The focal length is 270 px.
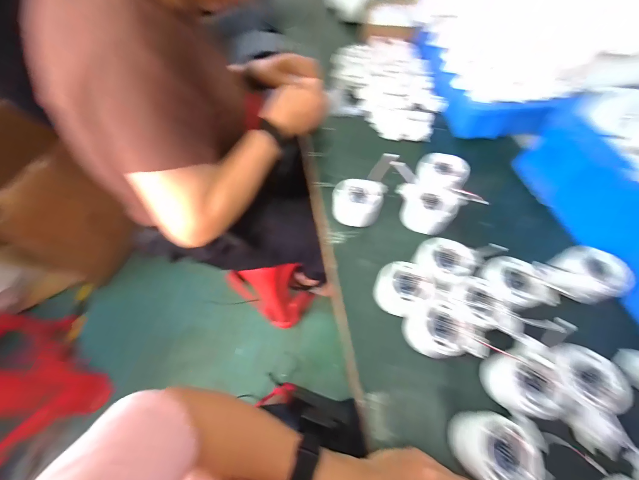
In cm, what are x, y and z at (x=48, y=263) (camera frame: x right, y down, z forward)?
(-103.2, 9.1, 103.0)

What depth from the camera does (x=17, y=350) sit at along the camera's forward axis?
105.0 cm

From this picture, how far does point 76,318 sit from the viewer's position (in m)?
1.064

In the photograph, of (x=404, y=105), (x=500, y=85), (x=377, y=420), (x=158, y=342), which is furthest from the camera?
(x=158, y=342)

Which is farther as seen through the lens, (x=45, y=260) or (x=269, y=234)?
(x=45, y=260)

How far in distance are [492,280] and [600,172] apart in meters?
0.221

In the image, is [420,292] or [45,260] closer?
[420,292]

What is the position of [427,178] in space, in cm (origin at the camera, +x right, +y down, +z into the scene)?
(17.2, -9.8, 42.8)

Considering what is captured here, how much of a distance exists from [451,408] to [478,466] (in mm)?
64

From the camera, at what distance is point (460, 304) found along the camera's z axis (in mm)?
321

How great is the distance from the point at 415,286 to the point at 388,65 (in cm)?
54.2

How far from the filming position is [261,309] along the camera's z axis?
102.6 cm

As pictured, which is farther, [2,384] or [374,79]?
[2,384]

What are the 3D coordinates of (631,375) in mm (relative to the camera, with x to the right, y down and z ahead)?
(371, 162, 322)

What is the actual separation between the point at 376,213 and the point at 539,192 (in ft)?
0.936

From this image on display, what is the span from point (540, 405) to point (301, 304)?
73.6 centimetres

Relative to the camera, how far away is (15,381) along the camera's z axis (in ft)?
3.516

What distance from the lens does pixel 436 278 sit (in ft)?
1.096

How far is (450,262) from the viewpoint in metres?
0.351

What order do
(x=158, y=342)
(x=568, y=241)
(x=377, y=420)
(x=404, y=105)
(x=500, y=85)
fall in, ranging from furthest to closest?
1. (x=158, y=342)
2. (x=404, y=105)
3. (x=500, y=85)
4. (x=568, y=241)
5. (x=377, y=420)

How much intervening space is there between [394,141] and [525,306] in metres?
0.353

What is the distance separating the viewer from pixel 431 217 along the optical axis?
40.4 centimetres

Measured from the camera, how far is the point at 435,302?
0.324 metres
